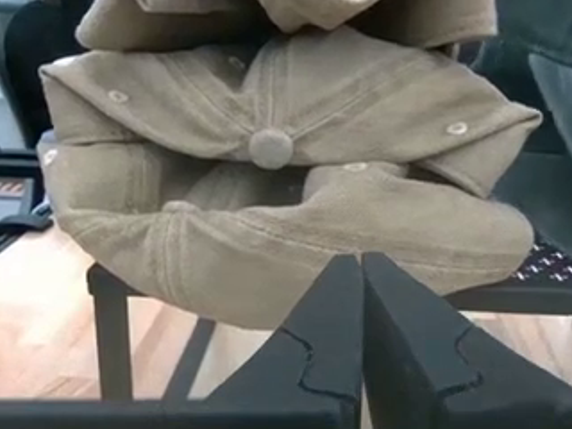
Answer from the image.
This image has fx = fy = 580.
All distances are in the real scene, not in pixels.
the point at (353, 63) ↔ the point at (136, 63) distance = 8.1 cm.
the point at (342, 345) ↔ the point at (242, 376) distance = 1.3 cm.
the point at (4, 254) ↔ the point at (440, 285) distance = 50.8 cm.
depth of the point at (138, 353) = 42.7 cm.
